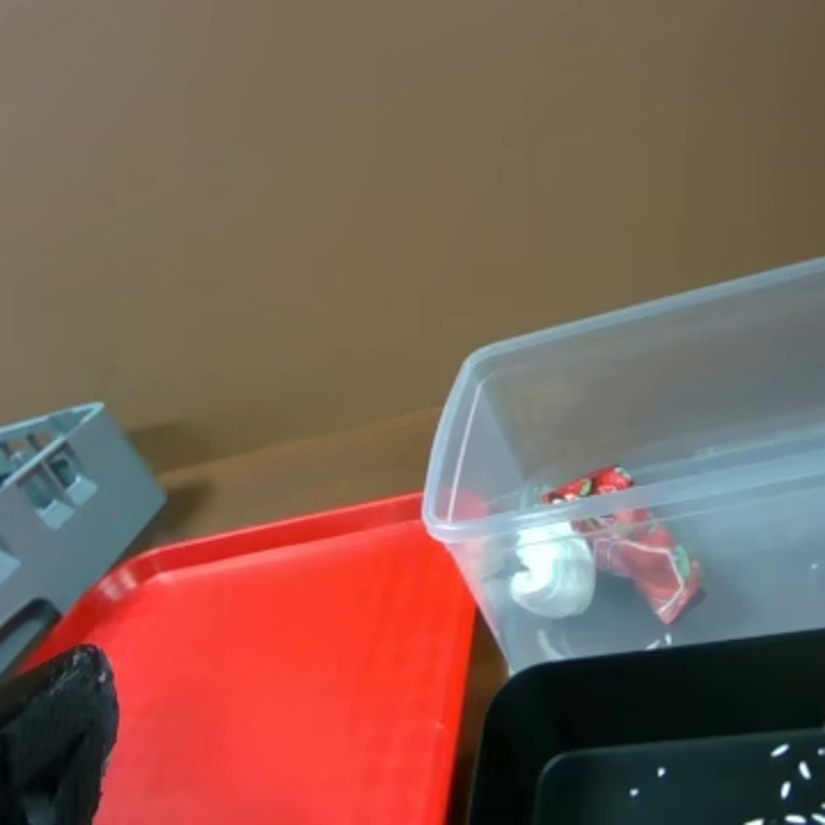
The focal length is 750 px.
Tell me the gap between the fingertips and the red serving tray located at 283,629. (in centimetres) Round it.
36cm
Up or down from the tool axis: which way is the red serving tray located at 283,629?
down
